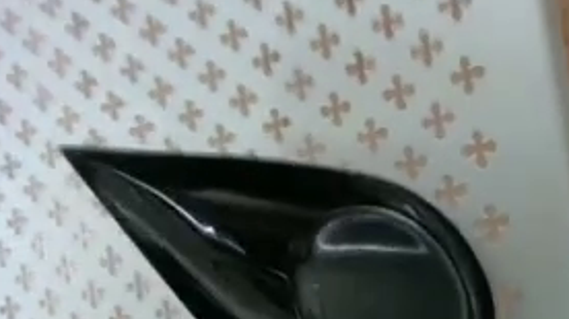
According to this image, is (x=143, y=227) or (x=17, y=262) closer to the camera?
(x=143, y=227)

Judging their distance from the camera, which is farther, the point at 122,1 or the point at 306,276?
the point at 122,1

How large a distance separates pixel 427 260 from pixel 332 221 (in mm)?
22

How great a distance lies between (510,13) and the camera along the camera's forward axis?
0.467ft

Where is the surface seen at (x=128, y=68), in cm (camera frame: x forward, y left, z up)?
(19.5, 4.0, 2.3)

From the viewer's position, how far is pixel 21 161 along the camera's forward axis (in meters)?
0.21

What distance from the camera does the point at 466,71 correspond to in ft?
0.48

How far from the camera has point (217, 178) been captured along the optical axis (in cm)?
15.2

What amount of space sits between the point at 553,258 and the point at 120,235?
11.6cm

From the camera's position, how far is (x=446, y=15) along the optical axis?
150mm

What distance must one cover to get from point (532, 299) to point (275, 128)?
0.245 ft

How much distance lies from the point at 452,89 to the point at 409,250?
0.04m

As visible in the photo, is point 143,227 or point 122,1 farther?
point 122,1

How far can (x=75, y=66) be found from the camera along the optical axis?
0.672ft

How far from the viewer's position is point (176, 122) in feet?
0.61

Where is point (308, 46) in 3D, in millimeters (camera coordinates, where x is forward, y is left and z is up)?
(167, -7, 27)

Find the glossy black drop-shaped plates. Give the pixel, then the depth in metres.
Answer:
(283, 254), 0.145 metres

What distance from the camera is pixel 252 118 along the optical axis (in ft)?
0.57
